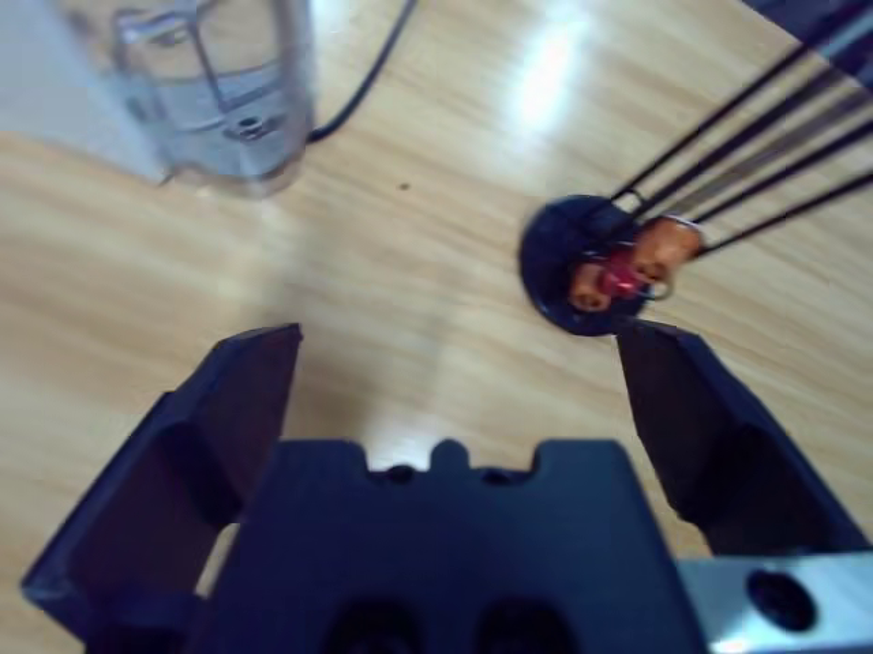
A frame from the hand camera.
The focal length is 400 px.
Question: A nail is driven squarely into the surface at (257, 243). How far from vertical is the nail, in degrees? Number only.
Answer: 0

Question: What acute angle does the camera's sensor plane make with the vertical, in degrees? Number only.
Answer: 74

